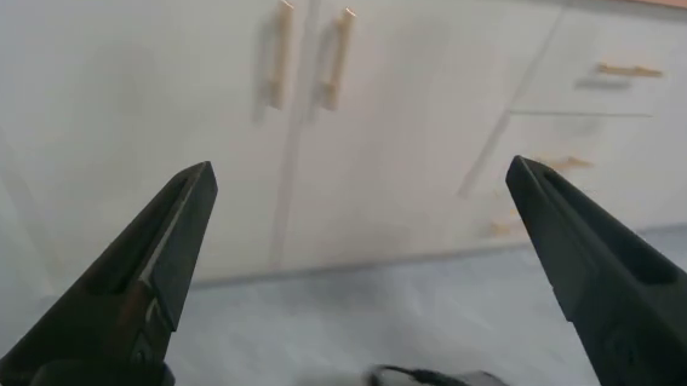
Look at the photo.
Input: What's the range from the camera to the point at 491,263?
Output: 1.179m
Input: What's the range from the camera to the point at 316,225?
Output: 0.815m
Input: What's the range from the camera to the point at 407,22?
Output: 0.550m
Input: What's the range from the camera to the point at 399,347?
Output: 0.935m
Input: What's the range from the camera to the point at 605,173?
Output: 1.063m
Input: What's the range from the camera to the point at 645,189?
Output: 1.222m
